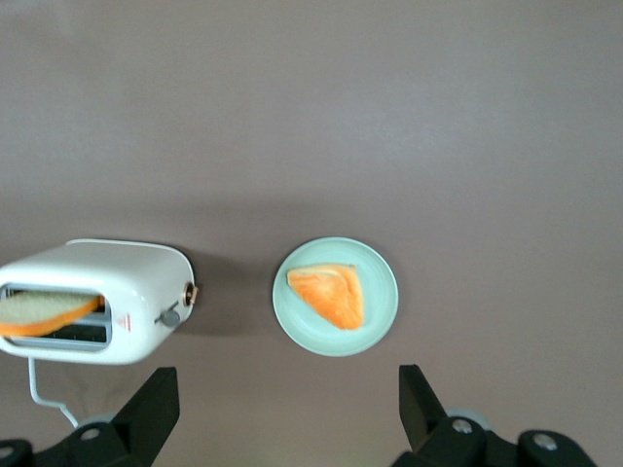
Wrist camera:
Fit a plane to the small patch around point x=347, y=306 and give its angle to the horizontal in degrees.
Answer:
28 degrees
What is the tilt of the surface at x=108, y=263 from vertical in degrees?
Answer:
2 degrees
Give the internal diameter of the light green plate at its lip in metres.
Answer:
0.183 metres
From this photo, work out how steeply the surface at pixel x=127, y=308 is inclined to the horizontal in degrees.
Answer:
5 degrees
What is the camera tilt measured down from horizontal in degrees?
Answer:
79 degrees
